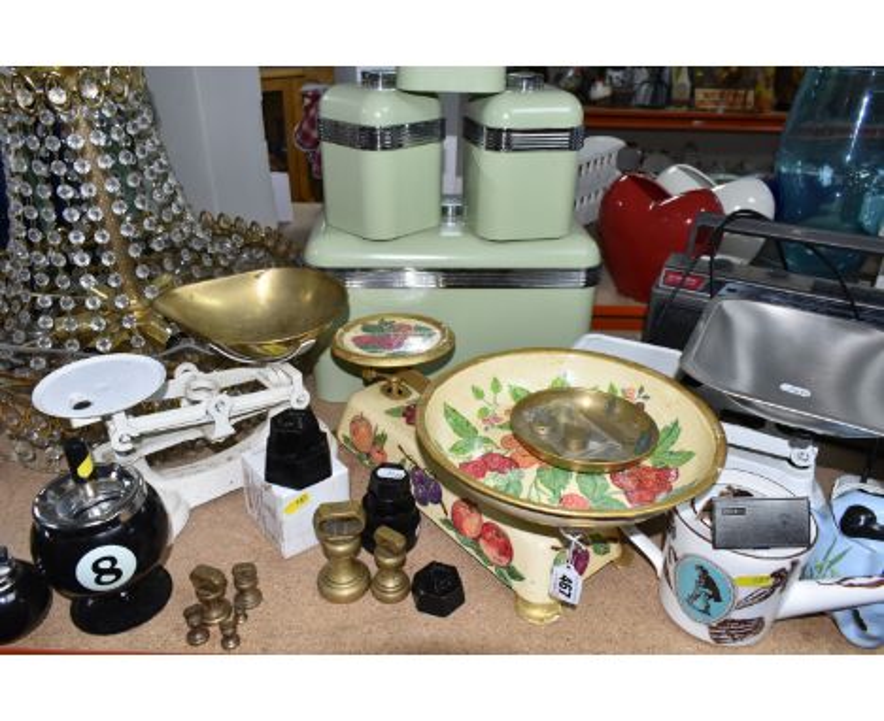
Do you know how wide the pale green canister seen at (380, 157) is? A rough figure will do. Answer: about 13 cm
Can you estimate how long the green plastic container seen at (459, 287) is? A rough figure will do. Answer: about 32 cm
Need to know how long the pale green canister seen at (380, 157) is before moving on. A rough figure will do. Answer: about 18 cm
